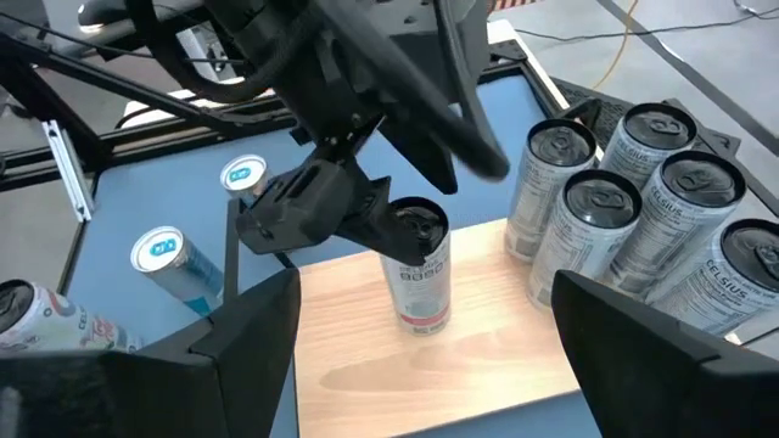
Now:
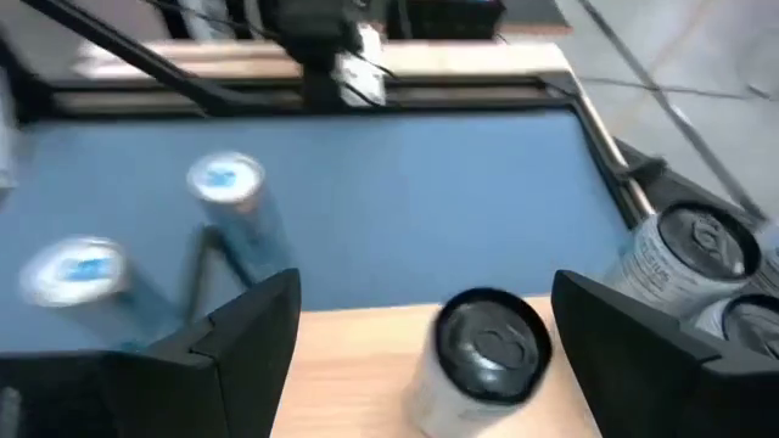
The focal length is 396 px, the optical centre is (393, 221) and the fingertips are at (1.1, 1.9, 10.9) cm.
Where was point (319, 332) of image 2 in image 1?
[329, 276]
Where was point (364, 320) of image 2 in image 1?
[357, 261]
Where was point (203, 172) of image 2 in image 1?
[229, 172]
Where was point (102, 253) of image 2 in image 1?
[170, 236]
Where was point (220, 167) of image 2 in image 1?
[239, 167]
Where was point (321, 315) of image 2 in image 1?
[327, 263]
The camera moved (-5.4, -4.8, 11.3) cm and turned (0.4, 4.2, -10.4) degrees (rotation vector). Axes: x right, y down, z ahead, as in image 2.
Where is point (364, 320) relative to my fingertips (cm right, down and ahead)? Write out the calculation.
Match in image 1: (357, 261)
Lens distortion: small
With the camera's turn undone = (357, 261) rotated by (-0.4, -4.2, 10.4) degrees = (321, 254)
Disparity in y = 254 - 320 = -66 px
Pixels from centre = 254 - 221 = 33 px
Depth = (focal length × move down - pixels from centre × move ahead) / disparity = (396 × (-4.8) - 33 × 11.3) / (-66) = (-1900.8 - 372.9) / (-66) = -2273.7 / (-66) = 34.4 cm
Right of the camera = (x - centre x) × depth / focal length = (364 - 393) × 34.4 / 396 = -2.5 cm
Down from the camera = (y - centre y) × depth / focal length = (320 - 221) × 34.4 / 396 = 8.6 cm
From the fingertips = (right, down, depth) - fingertips = (-2.5, 8.6, 34.4) - (1.1, 1.9, 10.9) = (-3.6, 6.7, 23.5) cm
Between the fingers? no
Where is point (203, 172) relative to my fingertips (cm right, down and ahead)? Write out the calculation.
Match in image 1: (229, 172)
Lens distortion: small
With the camera's turn undone = (229, 172) rotated by (-0.4, -4.2, 10.4) degrees = (206, 141)
Disparity in y = 141 - 172 = -31 px
Pixels from centre = 141 - 221 = -80 px
Depth = (focal length × move down - pixels from centre × move ahead) / disparity = (396 × (-4.8) - (-80) × 11.3) / (-31) = (-1900.8 - (-904)) / (-31) = -996.8 / (-31) = 32.2 cm
Right of the camera = (x - centre x) × depth / focal length = (203 - 393) × 32.2 / 396 = -15.4 cm
Down from the camera = (y - centre y) × depth / focal length = (172 - 221) × 32.2 / 396 = -4.0 cm
From the fingertips = (right, down, depth) - fingertips = (-15.4, -4.0, 32.2) - (1.1, 1.9, 10.9) = (-16.5, -5.9, 21.3) cm
Between the fingers? no
